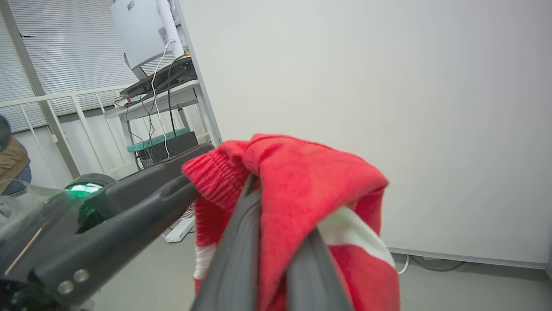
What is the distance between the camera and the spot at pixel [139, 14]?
1.083 meters
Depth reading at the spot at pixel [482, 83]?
0.431 meters
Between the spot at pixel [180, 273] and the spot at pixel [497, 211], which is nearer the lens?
the spot at pixel [497, 211]
